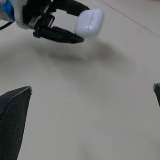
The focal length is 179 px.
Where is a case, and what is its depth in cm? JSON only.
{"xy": [90, 22], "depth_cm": 29.8}
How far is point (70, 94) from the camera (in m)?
0.265
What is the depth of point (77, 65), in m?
0.311
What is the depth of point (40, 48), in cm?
36.0
